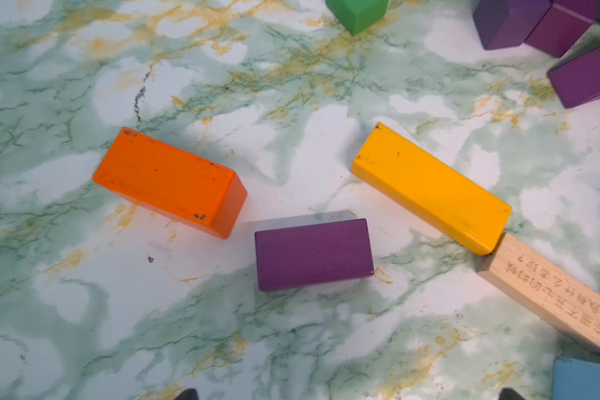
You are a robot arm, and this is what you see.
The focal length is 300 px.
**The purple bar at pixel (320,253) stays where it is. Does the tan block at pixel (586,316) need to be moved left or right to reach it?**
left

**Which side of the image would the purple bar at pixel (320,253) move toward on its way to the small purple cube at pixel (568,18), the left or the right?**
right

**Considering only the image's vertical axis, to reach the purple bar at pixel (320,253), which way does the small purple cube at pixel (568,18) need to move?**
down

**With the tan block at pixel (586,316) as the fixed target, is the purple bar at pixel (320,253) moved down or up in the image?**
down

